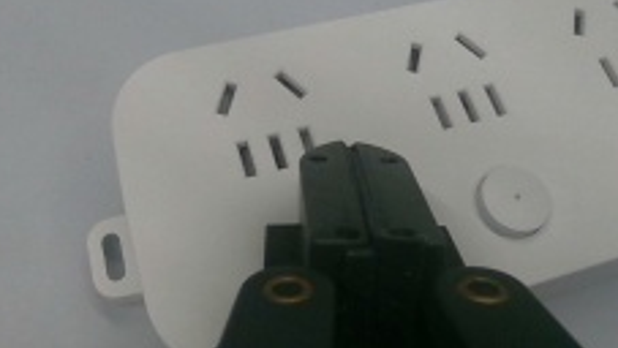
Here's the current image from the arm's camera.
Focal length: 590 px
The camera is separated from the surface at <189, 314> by 4 inches.
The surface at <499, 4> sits 5 inches from the camera.
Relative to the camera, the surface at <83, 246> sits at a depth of 5 inches.
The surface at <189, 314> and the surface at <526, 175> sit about 3 inches from each other.
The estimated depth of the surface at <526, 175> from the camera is 5 inches.
